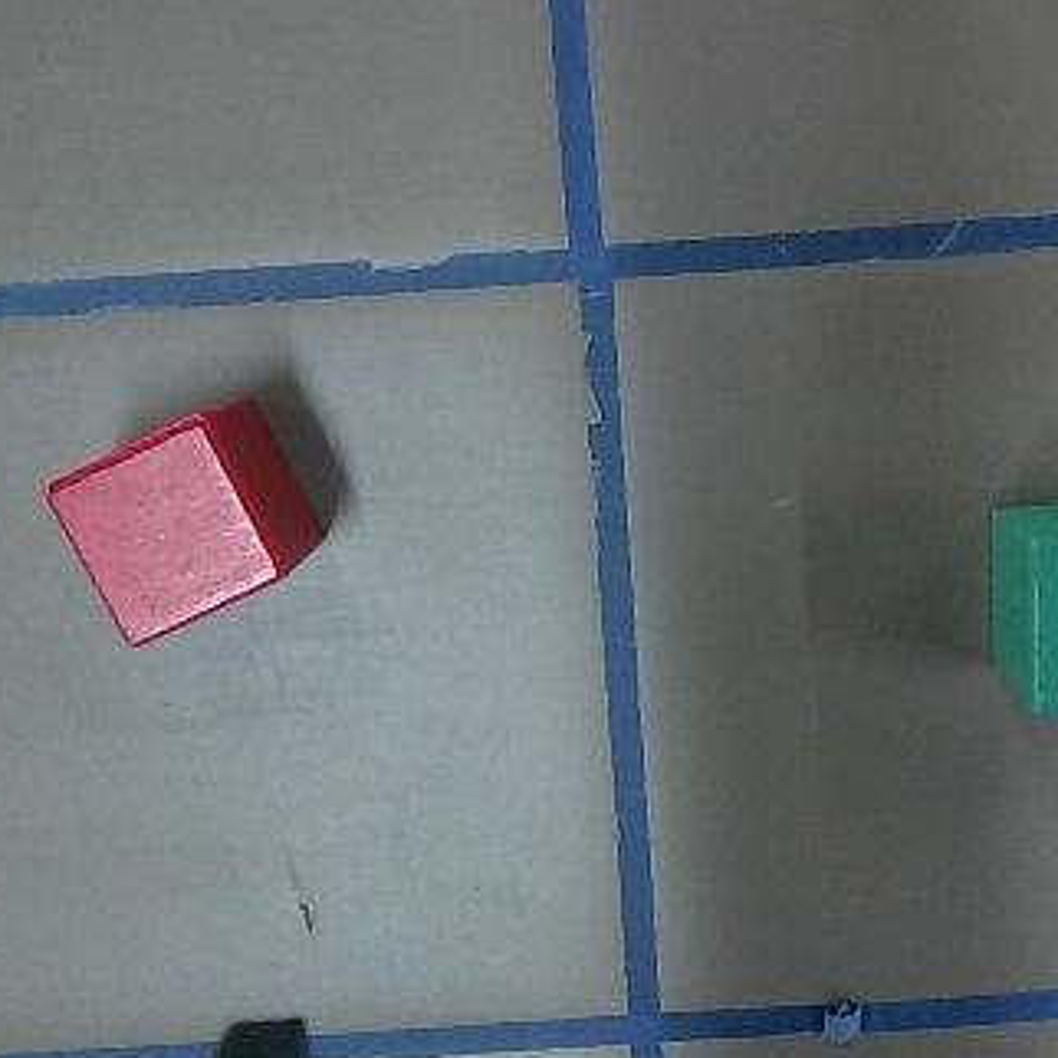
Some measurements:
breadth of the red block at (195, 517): 6.2 cm.
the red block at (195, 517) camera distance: 40.2 cm.
